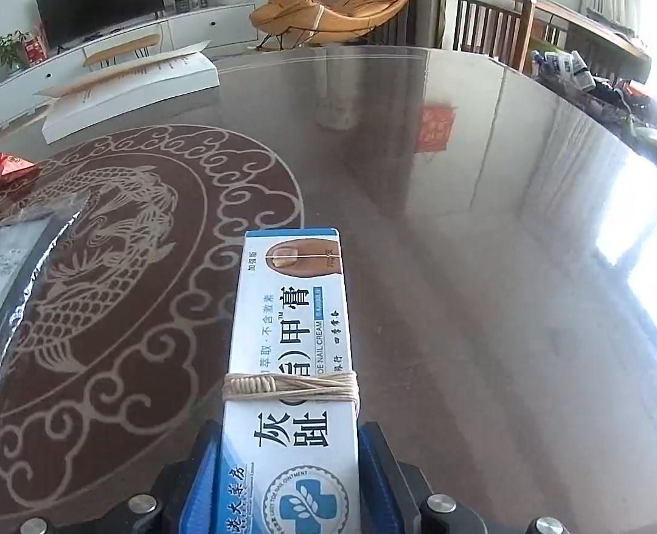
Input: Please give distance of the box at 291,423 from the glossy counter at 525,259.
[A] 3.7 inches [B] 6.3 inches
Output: [B]
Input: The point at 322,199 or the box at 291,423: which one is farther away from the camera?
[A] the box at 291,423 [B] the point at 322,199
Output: [B]
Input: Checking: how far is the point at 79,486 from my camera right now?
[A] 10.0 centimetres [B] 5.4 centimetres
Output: [A]
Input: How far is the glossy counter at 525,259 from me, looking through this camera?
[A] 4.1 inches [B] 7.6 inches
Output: [B]
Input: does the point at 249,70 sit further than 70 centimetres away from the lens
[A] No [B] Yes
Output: [A]
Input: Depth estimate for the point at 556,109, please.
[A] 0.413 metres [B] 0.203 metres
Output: [A]
